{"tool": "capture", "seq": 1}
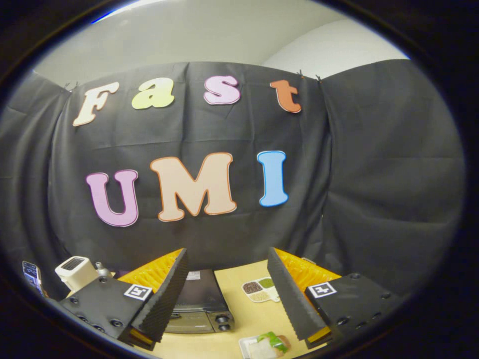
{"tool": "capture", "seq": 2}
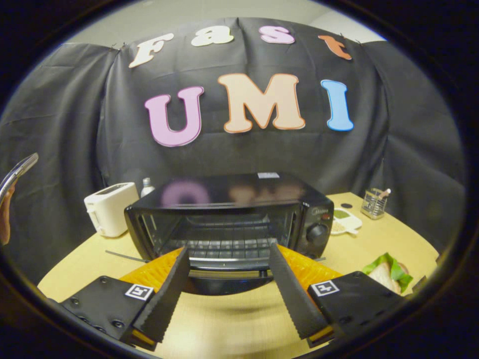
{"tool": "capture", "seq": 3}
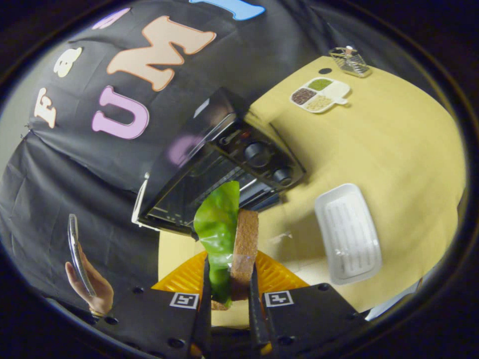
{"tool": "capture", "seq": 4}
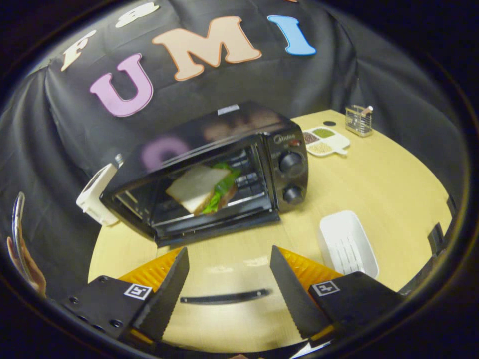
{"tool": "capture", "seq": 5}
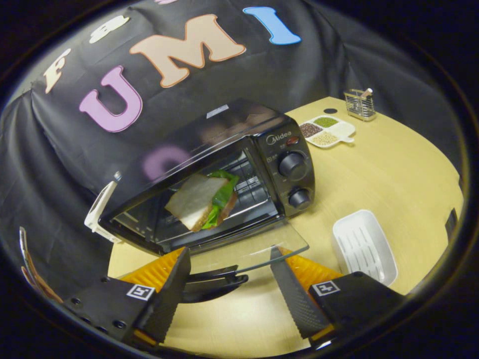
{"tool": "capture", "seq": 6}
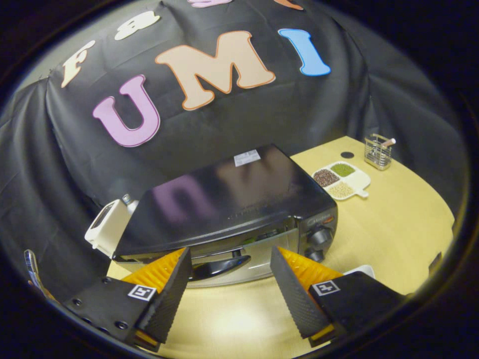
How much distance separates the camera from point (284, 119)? 58.0 cm
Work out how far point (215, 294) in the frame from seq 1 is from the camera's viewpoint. 31.6 cm
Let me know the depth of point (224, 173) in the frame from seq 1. 73.1 cm
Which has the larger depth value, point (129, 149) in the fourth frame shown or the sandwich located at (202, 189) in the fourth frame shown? Point (129, 149) in the fourth frame shown
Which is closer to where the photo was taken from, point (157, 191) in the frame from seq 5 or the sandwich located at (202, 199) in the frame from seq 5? Point (157, 191) in the frame from seq 5
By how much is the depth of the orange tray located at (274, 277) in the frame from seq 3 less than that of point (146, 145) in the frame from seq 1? 55.1 cm
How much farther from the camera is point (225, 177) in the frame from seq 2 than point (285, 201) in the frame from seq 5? 16.3 cm
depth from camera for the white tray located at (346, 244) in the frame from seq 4 21.2 cm
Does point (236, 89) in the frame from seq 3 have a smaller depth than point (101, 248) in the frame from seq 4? No
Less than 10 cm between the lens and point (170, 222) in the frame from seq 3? No
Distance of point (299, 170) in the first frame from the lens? 87.2 cm
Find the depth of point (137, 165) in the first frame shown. 62.1 cm
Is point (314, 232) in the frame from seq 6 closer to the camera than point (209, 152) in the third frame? Yes
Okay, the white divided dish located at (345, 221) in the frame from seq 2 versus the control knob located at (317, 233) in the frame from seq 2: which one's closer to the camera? The control knob
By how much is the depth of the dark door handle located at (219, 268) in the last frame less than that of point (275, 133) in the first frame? 64.6 cm
